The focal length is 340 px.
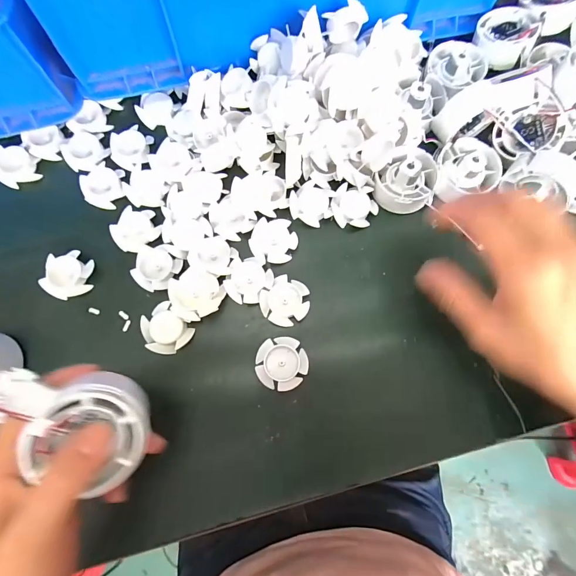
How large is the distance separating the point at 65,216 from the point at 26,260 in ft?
0.167

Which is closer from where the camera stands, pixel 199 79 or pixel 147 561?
pixel 199 79

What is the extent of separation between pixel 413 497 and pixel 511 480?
0.692 meters

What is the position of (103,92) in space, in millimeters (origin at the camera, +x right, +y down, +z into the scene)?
(-171, -181, 315)

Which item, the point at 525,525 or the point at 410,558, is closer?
the point at 410,558

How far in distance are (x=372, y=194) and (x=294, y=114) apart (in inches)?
3.81

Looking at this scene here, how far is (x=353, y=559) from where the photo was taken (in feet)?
1.112

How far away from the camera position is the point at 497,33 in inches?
12.64

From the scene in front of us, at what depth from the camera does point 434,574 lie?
338 millimetres

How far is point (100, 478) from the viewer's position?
0.181 meters

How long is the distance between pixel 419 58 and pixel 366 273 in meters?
0.218

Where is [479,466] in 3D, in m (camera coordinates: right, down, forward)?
(0.519, 0.484, 0.923)

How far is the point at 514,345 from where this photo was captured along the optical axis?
0.638ft

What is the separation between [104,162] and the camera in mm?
316

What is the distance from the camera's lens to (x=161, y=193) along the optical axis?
0.309m

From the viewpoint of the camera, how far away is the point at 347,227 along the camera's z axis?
30.7cm

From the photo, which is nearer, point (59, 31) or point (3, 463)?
point (3, 463)

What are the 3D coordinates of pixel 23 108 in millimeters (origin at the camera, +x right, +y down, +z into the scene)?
(-242, -164, 311)

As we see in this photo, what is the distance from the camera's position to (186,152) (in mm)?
305

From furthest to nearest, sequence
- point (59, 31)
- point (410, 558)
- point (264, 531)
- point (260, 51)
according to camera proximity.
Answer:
1. point (264, 531)
2. point (410, 558)
3. point (260, 51)
4. point (59, 31)

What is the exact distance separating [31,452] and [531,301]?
0.272 m

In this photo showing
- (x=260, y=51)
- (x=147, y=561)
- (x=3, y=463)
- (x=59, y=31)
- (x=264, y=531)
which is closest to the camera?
(x=3, y=463)

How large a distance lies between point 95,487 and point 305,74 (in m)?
0.333
